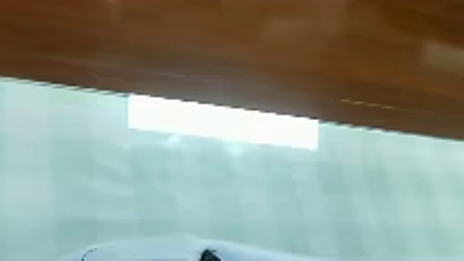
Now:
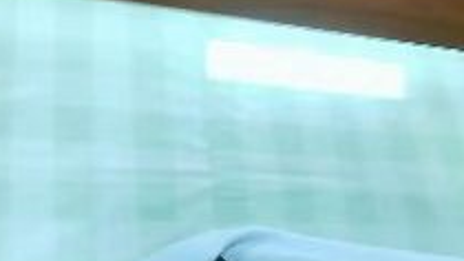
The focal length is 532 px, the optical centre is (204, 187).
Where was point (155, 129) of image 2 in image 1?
[80, 238]
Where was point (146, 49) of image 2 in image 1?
[69, 141]
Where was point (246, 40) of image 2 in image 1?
[182, 127]
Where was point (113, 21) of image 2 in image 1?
[30, 107]
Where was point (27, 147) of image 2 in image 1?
out of view
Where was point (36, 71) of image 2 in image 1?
out of view
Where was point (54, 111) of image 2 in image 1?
out of view
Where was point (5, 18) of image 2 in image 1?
out of view
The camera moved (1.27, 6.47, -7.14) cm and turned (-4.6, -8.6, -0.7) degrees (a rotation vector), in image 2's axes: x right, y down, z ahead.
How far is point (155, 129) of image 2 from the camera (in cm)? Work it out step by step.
In image 1: (80, 238)
Lens distortion: small
Corrected for the turn = (80, 238) rotated by (4.6, 8.6, 0.7) degrees = (162, 193)
Shift in y = 193 − 129 = 64 px
Pixels from centre = 193 − 187 = 6 px
Depth = (focal length × move down − pixels from centre × move ahead) ÷ shift = (532 × 6.47 − 6 × (-7.14)) ÷ 64 = (3442.04 − (-42.84)) ÷ 64 = 3484.88 ÷ 64 = 54.5 cm
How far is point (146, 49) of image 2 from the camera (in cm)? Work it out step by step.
In image 1: (69, 141)
Lens distortion: small
Corrected for the turn = (69, 141) rotated by (4.6, 8.6, 0.7) degrees = (151, 98)
Shift in y = 98 − 49 = 49 px
Pixels from centre = 98 − 187 = -89 px
Depth = (focal length × move down − pixels from centre × move ahead) ÷ shift = (532 × 6.47 − (-89) × (-7.14)) ÷ 49 = (3442.04 − 635.46) ÷ 49 = 2806.58 ÷ 49 = 57.3 cm
